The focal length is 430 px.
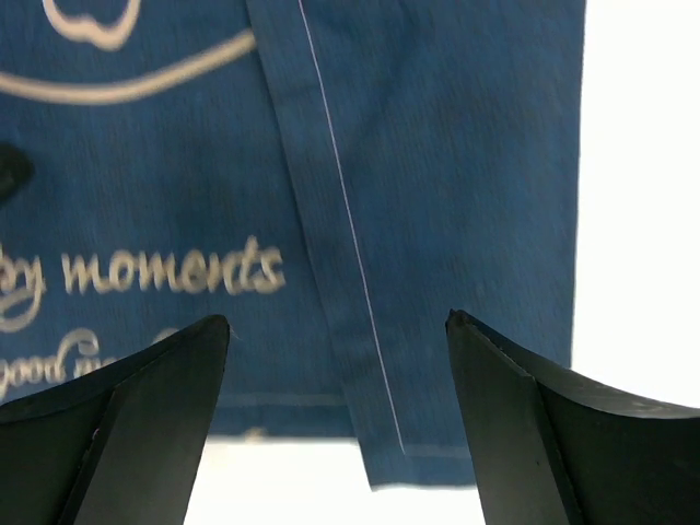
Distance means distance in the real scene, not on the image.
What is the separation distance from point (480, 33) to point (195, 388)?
0.15 m

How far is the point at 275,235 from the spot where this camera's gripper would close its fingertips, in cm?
4.9

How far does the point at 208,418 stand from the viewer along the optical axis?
0.421 feet

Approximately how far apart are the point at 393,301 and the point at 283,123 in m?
0.08

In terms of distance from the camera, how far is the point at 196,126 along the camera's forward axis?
0.16 metres

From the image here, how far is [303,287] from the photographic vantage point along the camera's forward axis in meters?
0.18

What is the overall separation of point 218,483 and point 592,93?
24.1 centimetres

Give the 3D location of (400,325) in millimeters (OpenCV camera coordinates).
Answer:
(21, 25, 185)

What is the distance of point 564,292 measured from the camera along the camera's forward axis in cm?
17.8

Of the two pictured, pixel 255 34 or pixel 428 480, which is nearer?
pixel 255 34

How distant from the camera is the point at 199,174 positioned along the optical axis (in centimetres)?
16.9

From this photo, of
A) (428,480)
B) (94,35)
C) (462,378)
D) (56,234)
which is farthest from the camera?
(428,480)

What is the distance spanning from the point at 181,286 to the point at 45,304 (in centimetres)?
6.3

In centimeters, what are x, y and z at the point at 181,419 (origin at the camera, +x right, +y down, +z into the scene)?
(-4.3, 3.8, 10.7)

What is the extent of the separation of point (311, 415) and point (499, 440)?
4.68 inches

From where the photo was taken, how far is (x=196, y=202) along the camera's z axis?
17.2 centimetres

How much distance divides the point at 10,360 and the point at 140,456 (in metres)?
0.16

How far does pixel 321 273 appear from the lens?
0.18m

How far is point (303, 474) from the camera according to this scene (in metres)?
0.21

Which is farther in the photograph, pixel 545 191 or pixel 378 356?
pixel 378 356

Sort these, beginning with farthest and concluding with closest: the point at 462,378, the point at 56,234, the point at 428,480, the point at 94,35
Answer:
the point at 428,480
the point at 56,234
the point at 94,35
the point at 462,378

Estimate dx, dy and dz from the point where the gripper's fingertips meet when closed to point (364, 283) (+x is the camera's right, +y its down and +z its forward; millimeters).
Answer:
(10, -12, 31)

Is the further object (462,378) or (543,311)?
(543,311)

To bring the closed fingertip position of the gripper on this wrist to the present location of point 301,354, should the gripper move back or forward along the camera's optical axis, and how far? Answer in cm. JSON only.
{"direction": "forward", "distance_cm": 4.2}

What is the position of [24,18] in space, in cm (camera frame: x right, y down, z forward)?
(-11.8, -8.9, 15.4)

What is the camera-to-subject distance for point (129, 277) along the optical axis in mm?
184

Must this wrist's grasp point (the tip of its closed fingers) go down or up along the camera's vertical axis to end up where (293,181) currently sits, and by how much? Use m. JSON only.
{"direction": "up", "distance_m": 0.052}
